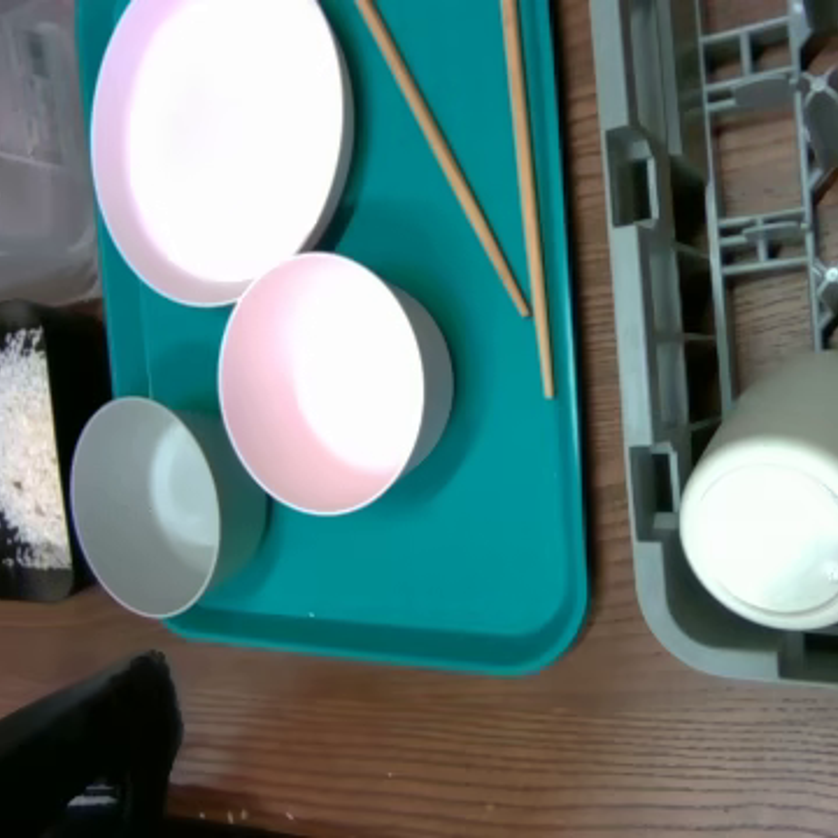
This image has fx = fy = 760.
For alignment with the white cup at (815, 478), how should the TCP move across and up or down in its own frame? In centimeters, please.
7.2 cm to the right and 2.4 cm down
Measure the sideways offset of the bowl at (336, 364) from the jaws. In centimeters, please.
10.3 cm to the left
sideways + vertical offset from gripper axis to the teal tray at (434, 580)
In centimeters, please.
5.2 cm to the left and 16.4 cm down
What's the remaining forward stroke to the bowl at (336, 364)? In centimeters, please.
around 29.0 cm
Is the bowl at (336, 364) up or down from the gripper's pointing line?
down
